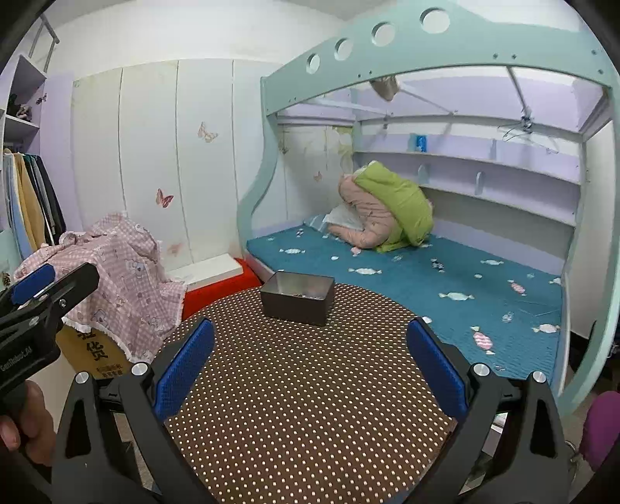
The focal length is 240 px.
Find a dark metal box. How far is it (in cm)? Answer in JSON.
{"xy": [289, 296], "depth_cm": 47.3}
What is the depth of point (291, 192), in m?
1.87
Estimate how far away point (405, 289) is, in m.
1.07
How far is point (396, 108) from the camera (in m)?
1.59
